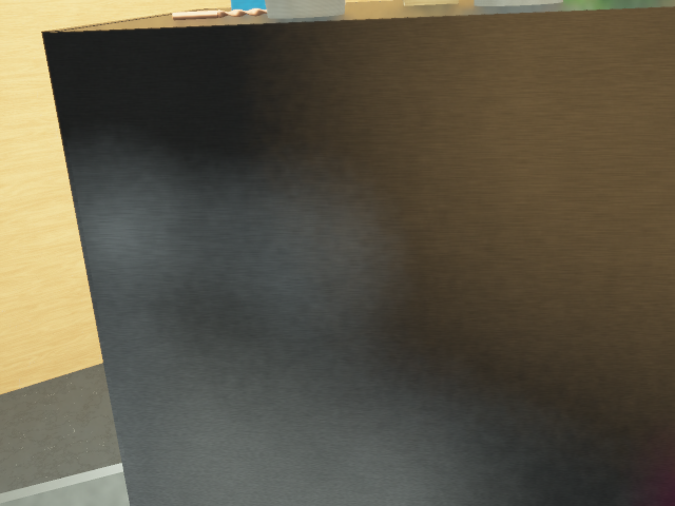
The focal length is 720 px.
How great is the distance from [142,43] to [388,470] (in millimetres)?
334

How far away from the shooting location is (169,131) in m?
0.452

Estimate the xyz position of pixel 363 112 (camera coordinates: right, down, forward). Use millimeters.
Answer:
(15, -84, 429)

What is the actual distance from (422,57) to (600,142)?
114mm

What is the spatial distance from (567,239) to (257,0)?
1.099 feet

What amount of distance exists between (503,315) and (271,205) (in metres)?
0.165

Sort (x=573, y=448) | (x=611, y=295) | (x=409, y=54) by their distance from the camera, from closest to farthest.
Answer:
(x=409, y=54) < (x=611, y=295) < (x=573, y=448)

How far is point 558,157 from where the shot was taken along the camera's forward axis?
0.420 meters

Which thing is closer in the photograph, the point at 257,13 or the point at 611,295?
the point at 611,295

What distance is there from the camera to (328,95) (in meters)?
0.428

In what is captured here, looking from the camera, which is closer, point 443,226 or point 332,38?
point 332,38

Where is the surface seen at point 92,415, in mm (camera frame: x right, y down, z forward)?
(-942, 626, 2760)

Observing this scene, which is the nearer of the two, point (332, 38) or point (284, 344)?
point (332, 38)

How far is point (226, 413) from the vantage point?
0.524 metres

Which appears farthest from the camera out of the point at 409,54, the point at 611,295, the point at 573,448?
the point at 573,448

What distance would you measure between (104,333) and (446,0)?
0.356 meters

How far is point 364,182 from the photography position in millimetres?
444

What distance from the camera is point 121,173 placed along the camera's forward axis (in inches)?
18.43

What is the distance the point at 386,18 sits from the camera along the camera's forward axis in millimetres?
407

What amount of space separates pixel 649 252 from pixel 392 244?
154 millimetres

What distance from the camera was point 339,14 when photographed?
0.469 metres

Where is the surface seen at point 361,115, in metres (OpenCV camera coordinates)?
(0.014, -0.082, 0.430)

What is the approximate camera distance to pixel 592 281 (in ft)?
1.457
